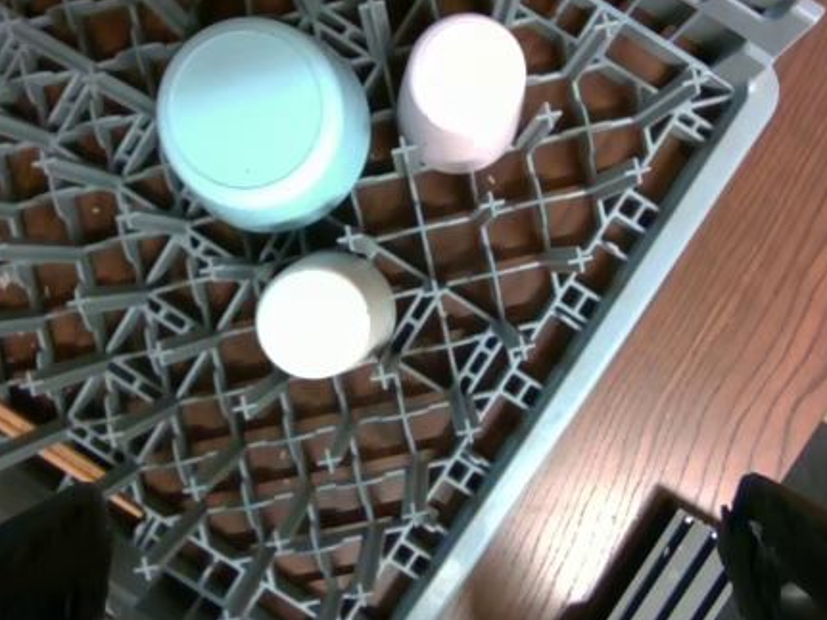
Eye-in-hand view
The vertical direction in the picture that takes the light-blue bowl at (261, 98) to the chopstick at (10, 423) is down.
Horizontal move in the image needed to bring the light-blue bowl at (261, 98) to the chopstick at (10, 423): left.
